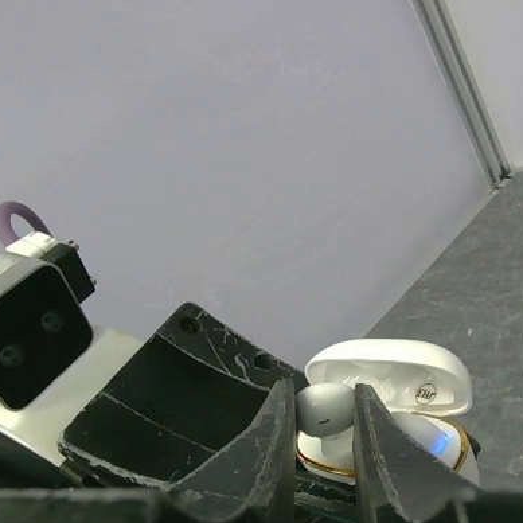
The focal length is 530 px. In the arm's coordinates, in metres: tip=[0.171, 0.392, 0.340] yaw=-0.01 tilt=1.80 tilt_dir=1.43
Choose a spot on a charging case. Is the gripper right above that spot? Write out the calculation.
Charging case: pixel (420, 379)
Spot straight below the gripper: (328, 396)
Gap right in the picture ≈ 0.025 m
Gap up in the picture ≈ 0.002 m
Picture right, in the arm's axes = (cos(yaw), sin(yaw)) = (cos(-0.01), sin(-0.01)) = (1.000, -0.010)
Picture up, in the arm's axes = (-sin(yaw), cos(yaw)) = (0.010, 1.000)
Move = gap right × picture right + gap up × picture up = 0.025 × (1.000, -0.010) + 0.002 × (0.010, 1.000) = (0.025, 0.002) m
Target = tip + move = (0.171, 0.392) + (0.025, 0.002) = (0.196, 0.394) m
Distance to move = √(0.025² + 0.002²) = 0.025 m
Lined up (within 0.02 m)? 0.025 ≥ 0.02, so no
